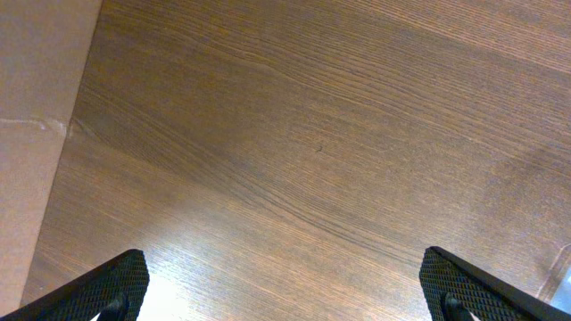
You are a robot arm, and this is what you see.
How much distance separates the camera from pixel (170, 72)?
39.3 centimeters.

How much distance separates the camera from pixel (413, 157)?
34.7 centimeters.

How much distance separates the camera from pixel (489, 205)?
33.5 centimeters.

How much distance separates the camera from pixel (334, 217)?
36.5 centimeters.

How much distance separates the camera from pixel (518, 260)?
33.3 centimeters.

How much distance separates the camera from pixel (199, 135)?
39.0 centimeters.

